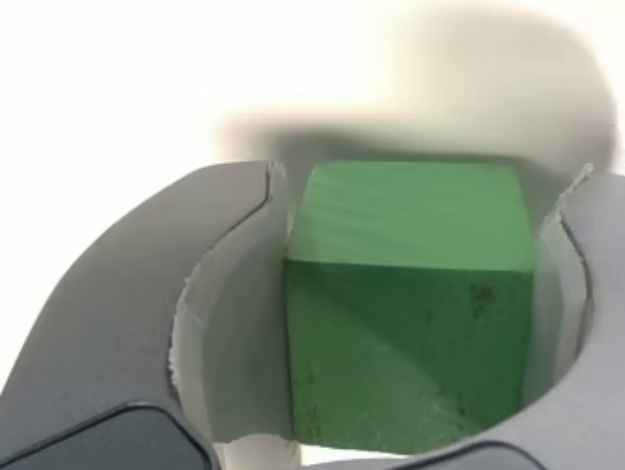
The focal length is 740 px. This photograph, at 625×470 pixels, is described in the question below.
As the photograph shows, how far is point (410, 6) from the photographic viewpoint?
0.461 feet

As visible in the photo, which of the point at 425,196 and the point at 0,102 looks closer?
the point at 425,196

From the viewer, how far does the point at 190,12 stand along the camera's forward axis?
0.15 meters

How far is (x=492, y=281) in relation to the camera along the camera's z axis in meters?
0.11

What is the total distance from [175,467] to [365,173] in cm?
8.4

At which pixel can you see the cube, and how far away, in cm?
(404, 303), 11.3 cm

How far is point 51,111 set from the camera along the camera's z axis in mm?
165

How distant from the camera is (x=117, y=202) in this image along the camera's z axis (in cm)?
17.6

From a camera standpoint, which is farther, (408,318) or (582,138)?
(582,138)

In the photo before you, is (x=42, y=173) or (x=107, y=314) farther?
(x=42, y=173)

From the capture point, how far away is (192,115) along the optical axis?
0.526 feet

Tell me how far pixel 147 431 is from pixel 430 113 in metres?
0.10

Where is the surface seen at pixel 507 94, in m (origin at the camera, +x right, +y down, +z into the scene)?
(0.039, -0.028, 0.147)

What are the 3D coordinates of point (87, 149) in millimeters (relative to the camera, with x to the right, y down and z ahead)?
(-53, -20, 169)

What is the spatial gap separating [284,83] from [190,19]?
0.075ft

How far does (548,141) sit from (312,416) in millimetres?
75

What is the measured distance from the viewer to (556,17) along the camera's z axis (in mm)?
138

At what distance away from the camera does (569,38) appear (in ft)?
0.46
